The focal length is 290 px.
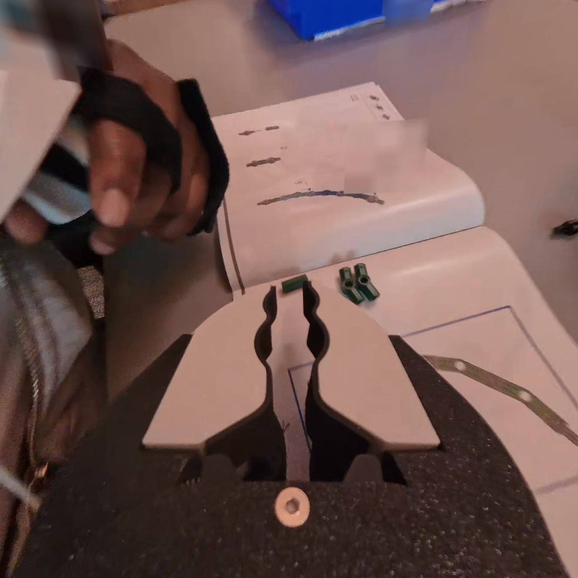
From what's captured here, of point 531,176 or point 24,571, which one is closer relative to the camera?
point 24,571

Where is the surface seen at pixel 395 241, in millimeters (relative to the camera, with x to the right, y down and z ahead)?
(73, -31, 197)

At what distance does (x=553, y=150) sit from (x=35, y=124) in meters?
0.319

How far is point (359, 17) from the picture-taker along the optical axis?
358 mm

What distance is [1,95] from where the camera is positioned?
6.5 cm

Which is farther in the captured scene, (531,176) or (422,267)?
(531,176)

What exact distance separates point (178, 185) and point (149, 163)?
0.014 meters

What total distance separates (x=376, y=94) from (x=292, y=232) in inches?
7.45

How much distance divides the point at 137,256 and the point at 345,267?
0.148m

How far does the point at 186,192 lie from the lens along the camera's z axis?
0.155 m

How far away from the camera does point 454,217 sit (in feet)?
0.656

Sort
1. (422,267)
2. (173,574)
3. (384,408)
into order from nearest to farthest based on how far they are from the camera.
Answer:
(173,574)
(384,408)
(422,267)

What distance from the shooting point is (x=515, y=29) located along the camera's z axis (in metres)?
0.333

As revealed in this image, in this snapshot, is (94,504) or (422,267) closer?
(94,504)

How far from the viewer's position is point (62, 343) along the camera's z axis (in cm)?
13.3

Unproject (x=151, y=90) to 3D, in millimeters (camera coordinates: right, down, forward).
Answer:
(-58, -83, 130)

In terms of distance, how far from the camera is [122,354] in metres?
0.173

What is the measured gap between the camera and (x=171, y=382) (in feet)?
0.248

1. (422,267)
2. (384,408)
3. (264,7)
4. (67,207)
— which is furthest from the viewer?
(264,7)

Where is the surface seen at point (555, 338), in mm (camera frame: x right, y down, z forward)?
(147, 28, 154)

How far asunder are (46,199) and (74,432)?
123 mm

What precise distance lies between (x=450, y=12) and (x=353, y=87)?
0.647 ft

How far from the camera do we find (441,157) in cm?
23.8
